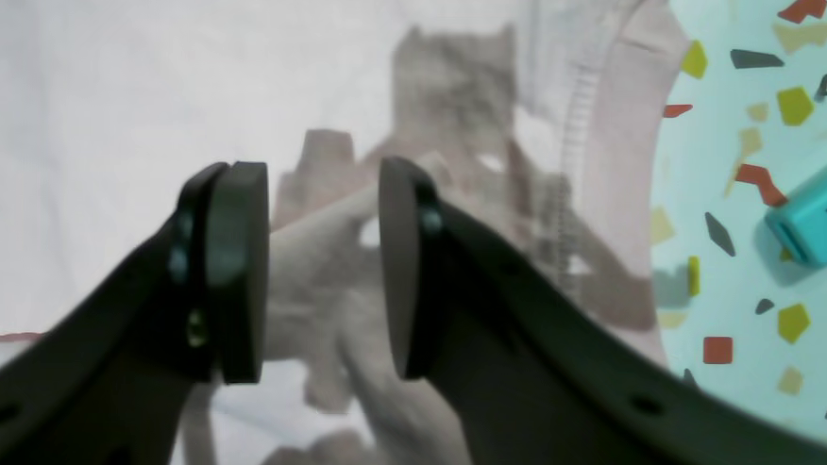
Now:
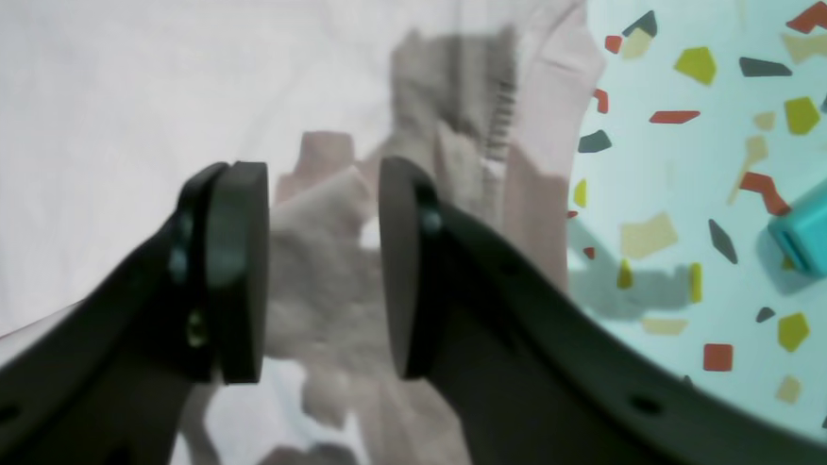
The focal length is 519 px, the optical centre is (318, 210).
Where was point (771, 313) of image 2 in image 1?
[770, 305]
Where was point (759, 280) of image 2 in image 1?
[757, 272]
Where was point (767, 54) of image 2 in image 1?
[758, 45]
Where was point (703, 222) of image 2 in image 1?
[700, 215]
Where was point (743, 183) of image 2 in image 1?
[738, 175]
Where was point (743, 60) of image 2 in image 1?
[734, 52]
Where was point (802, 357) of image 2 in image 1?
[803, 347]
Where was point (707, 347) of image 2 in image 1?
[707, 340]
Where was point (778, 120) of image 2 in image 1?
[771, 111]
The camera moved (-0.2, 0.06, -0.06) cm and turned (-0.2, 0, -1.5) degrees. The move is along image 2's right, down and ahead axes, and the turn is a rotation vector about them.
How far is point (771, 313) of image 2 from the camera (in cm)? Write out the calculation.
Same point in image 1: (770, 305)
Lens distortion: small
Without the rotation = (770, 305) rotated by (0.2, 0, 1.5) degrees = (767, 315)
Disparity in x = 767 − 771 = -4 px, too small to triangulate
Depth by eye ≈ 19.0 cm
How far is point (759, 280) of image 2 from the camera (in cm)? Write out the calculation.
Same point in image 1: (757, 272)
Lens distortion: small
Without the rotation = (757, 272) rotated by (0.2, 0, 1.5) degrees = (755, 282)
Disparity in x = 755 − 759 = -4 px, too small to triangulate
Depth by eye ≈ 19.1 cm
